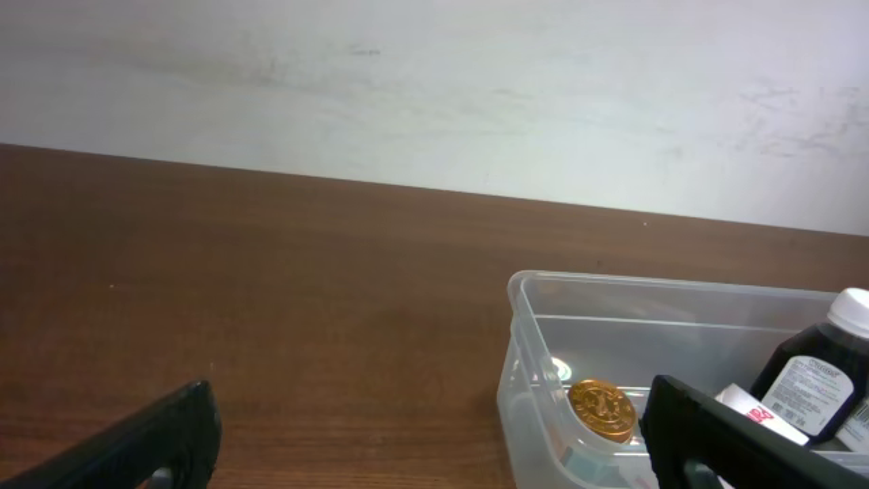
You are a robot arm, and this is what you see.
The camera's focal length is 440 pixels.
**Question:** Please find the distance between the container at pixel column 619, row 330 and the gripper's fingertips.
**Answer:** 24.4 centimeters.

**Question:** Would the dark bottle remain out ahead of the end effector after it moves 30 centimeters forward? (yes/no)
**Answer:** No.

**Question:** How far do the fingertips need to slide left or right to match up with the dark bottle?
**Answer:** Right: 25.7 centimeters.

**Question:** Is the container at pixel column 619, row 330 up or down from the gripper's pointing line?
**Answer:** Down.

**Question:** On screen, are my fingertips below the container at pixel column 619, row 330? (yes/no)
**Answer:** Yes.

